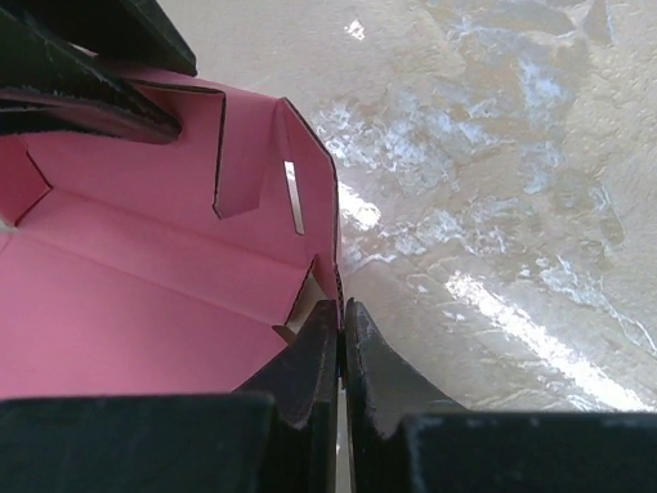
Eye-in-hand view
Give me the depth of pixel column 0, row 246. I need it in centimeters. 19.6
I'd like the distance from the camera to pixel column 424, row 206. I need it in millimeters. 189
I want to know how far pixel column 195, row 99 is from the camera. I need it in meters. 0.133
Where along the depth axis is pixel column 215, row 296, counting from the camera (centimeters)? 18.1
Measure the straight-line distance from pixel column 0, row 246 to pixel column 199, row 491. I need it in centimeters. 20.4
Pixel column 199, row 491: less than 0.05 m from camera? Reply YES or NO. YES
